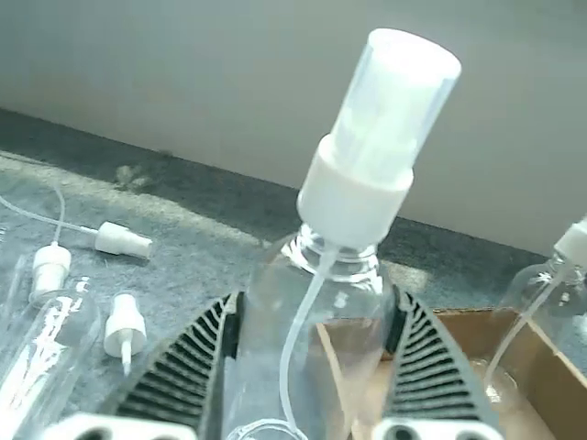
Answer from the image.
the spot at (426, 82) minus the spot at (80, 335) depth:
-18.4 centimeters.
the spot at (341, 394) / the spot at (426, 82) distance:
8.5 centimeters.
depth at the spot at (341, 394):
11.4 centimeters.
